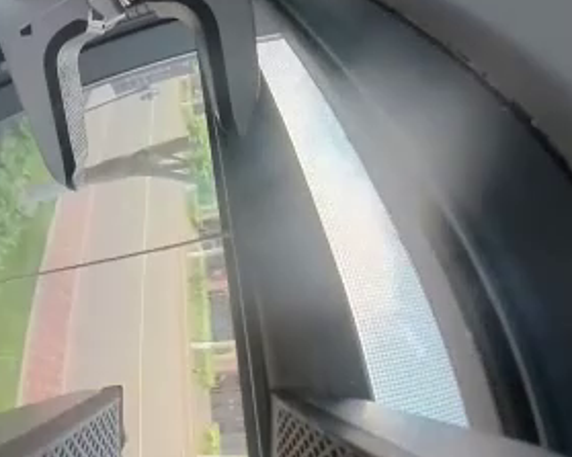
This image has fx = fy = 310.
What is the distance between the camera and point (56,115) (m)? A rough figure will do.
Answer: Somewhere near 0.12 meters.
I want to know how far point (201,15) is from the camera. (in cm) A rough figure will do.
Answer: Point (201,15) sits about 12 centimeters away.
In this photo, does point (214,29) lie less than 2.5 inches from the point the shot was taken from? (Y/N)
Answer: N
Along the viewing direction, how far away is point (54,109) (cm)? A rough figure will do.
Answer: Point (54,109) sits about 12 centimeters away.
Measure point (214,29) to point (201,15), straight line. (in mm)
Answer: It's about 9 millimeters.
